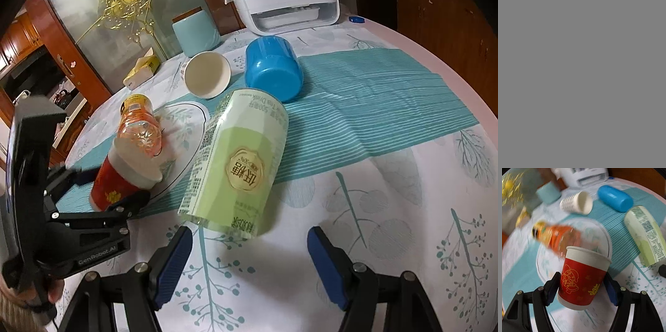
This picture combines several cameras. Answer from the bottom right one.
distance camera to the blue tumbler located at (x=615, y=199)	15.7 centimetres
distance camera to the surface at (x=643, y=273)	11.0 centimetres
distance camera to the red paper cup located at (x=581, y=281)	8.0 centimetres
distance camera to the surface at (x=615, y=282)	8.4 centimetres
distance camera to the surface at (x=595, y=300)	11.4 centimetres
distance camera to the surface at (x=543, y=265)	17.8 centimetres
